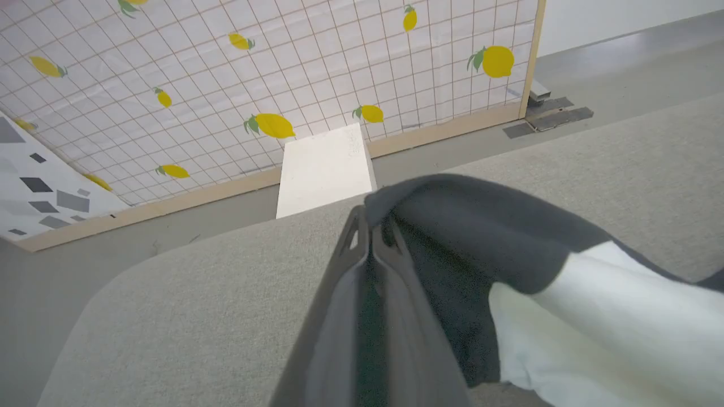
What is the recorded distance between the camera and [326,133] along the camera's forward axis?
2.518 feet

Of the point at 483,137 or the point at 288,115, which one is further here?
the point at 483,137

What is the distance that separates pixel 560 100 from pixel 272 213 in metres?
0.942

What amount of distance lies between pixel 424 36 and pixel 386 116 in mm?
213

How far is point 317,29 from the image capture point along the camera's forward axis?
58.1 centimetres

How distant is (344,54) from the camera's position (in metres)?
0.625

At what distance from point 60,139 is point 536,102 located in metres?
1.309

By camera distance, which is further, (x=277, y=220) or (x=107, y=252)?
(x=107, y=252)

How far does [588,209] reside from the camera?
0.703ft

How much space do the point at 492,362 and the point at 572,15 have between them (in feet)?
3.337

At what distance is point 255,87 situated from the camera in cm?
65.6

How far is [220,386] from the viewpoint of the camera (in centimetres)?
20.1

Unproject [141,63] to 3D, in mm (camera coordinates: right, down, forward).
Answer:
(-465, -280, 584)

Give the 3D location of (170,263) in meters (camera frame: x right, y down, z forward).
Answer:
(-0.213, 0.081, 0.312)

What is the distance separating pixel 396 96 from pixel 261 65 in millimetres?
332

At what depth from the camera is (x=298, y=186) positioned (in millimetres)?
663

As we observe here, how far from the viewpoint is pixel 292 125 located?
0.742 m

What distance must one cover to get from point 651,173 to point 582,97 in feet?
2.581

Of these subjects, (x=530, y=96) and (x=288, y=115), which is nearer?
(x=288, y=115)

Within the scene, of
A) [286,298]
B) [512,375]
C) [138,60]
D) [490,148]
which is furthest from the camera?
[490,148]

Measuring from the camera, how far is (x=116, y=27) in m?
0.529

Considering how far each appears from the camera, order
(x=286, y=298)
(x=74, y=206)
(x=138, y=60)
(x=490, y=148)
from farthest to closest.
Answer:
(x=74, y=206) → (x=490, y=148) → (x=138, y=60) → (x=286, y=298)

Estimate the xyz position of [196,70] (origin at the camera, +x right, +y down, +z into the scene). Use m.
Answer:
(-0.357, -0.273, 0.610)
